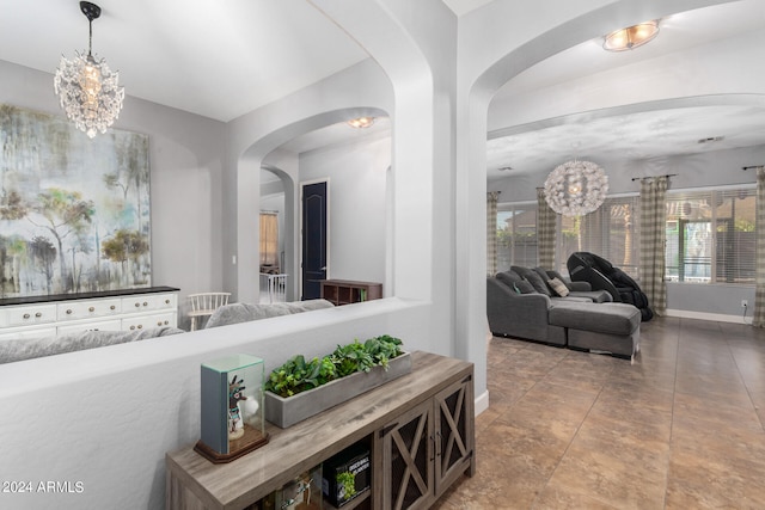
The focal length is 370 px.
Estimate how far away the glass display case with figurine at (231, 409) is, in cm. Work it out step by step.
Endpoints: (229, 356), (229, 461)
Real span ≈ 31.8 cm
Span in pixels = 461 - 356 = 105 px
Distance = focal length * real span / span in pixels = 370 * 31.8 / 105 = 112.1 cm
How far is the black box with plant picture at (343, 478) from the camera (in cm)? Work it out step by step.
Endpoints: (368, 442), (330, 504)
Real span ≈ 26.2 cm
Span in pixels = sqrt((368 - 330)^2 + (504 - 442)^2) = 73 px
Distance = focal length * real span / span in pixels = 370 * 26.2 / 73 = 132.8 cm
